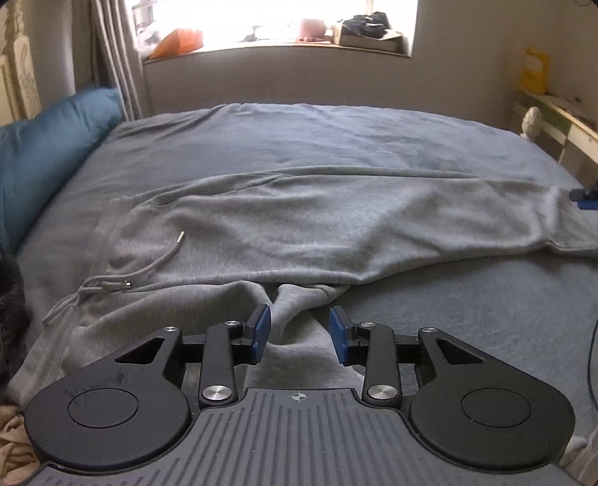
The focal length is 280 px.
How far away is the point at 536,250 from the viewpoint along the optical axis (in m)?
0.312

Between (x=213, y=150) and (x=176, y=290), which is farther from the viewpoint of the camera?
(x=213, y=150)

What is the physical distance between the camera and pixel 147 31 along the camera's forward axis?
1.109m

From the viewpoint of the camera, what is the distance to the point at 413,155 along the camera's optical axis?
493mm

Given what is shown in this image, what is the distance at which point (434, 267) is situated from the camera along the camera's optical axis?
0.950 feet

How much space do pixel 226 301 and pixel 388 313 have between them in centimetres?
14.7

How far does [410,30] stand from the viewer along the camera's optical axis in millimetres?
1059

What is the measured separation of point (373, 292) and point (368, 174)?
0.225m

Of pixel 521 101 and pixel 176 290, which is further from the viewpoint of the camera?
pixel 521 101

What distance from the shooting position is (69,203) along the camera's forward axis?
0.377 meters

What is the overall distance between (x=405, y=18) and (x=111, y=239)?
65.33 inches

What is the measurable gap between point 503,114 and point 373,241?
1.685 metres

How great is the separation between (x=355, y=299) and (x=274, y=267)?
8.5 centimetres

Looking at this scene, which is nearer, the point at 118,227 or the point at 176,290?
the point at 176,290

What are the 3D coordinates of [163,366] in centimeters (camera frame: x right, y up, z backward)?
(-4.1, -3.6, -7.1)

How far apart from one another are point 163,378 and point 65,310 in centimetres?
26.0

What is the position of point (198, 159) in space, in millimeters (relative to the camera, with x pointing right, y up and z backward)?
(-182, 153, -465)

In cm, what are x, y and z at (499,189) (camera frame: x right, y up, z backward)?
(36.5, 10.2, -41.6)

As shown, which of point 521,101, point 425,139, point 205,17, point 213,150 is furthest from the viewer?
point 205,17

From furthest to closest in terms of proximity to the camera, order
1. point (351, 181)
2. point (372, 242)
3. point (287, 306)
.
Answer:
1. point (351, 181)
2. point (372, 242)
3. point (287, 306)

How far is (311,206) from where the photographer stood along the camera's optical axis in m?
0.354

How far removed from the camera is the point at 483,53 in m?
1.028

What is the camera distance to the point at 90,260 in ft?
0.867
